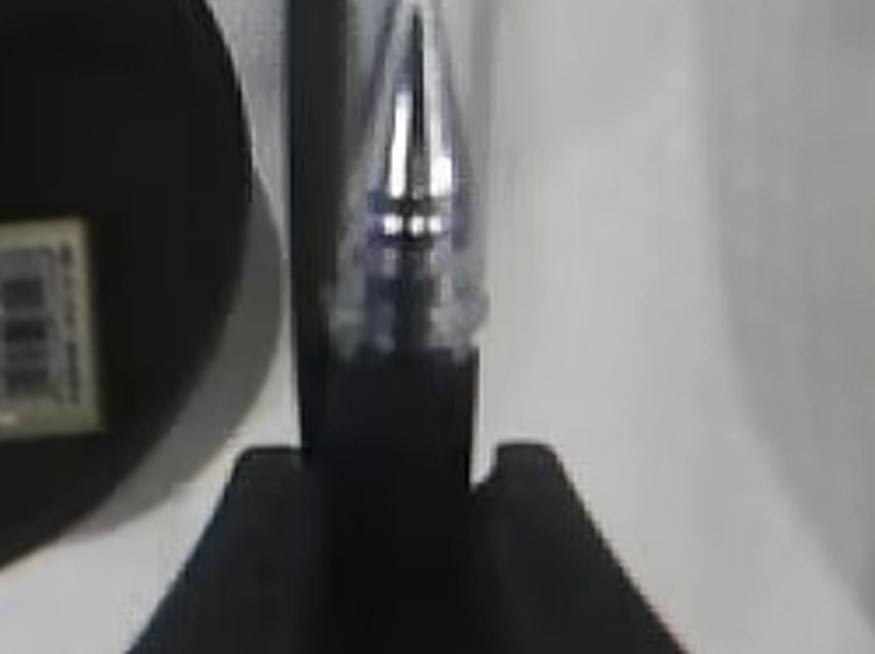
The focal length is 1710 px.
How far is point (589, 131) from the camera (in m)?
0.282
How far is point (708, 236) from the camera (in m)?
0.279
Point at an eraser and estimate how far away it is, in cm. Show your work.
Pixel: (22, 337)
Endpoints: (11, 226), (29, 439)
Size in the image = √((29 - 11)² + (439 - 226)²) = 214 px
Actual size ≈ 3.3 cm
Depth = focal length · actual size / size in the image = 1710 · 3.3 / 214 = 26.4 cm
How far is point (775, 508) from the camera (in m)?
0.271
